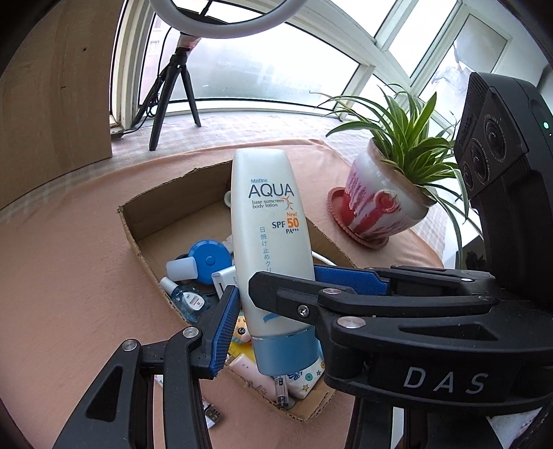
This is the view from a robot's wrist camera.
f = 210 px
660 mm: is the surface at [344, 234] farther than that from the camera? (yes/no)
no
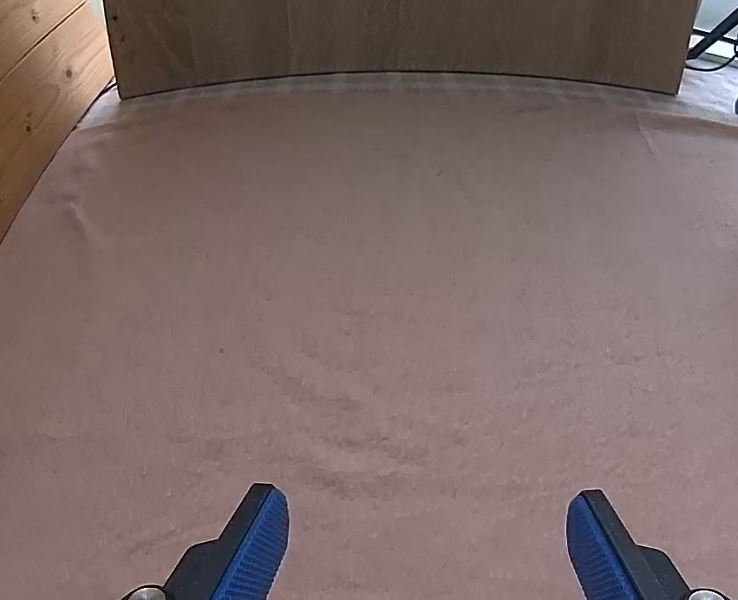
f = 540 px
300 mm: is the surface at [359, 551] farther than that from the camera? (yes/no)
no
